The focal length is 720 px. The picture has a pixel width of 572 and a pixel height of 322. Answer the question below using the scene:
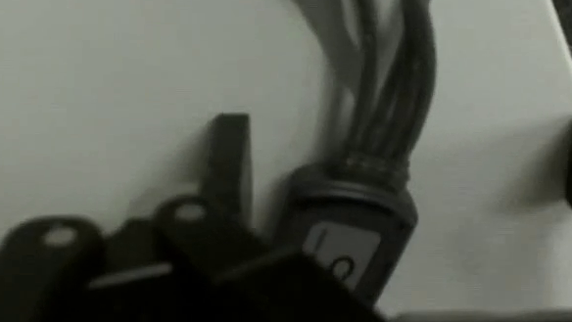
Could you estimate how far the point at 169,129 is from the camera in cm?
15.6

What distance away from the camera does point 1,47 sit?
0.146 m

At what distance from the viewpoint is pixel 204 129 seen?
0.157 metres

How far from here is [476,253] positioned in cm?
18.0

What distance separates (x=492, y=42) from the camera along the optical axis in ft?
0.513

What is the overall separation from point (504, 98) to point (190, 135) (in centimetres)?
7.2

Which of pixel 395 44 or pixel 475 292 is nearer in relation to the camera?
pixel 395 44

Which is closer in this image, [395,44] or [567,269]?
[395,44]

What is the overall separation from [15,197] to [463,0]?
0.348ft

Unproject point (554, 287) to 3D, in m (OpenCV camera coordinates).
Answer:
(0.070, 0.033, 0.187)

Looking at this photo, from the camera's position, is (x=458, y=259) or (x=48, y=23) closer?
(x=48, y=23)

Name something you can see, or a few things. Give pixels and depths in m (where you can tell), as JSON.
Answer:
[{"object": "dark cable", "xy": [400, 67]}, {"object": "labelled hub", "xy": [359, 245], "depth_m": 0.152}]

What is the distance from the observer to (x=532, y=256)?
0.182 metres

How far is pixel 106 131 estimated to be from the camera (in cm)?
15.5

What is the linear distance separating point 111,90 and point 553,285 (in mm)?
122

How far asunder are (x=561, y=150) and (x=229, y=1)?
8.6cm

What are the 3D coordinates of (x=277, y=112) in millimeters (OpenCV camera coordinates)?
(-2, -11, 156)

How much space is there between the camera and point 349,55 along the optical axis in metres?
0.153
